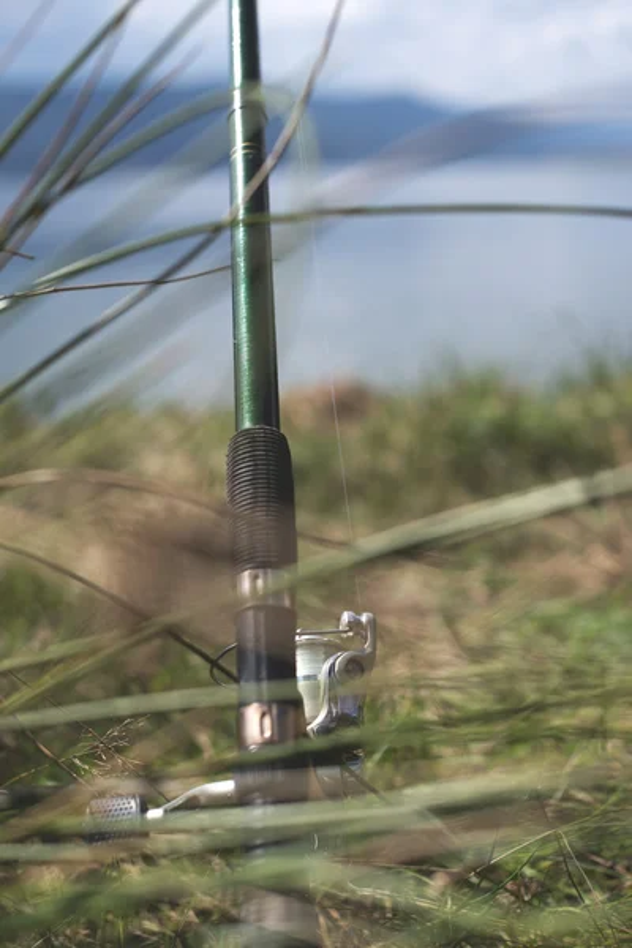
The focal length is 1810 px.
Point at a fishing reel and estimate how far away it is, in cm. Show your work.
Position in the image: (323, 719)
Opposite edges: (92, 839), (376, 653)
Span in pixels = √((376 − 92)² + (839 − 653)²) = 339 px
Actual span ≈ 14.6 cm
Depth = focal length × actual span / span in pixels = 1810 × 14.6 / 339 = 78.0 cm
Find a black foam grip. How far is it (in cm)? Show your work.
Position in the image: (261, 500)
Opposite edges: (256, 425), (266, 568)
Span in pixels = √((266 − 256)² + (568 − 425)²) = 143 px
Actual span ≈ 5.6 cm
Depth = focal length × actual span / span in pixels = 1810 × 5.6 / 143 = 70.9 cm
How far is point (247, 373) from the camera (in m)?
0.75
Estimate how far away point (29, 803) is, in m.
0.71
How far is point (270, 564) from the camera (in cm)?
68.6
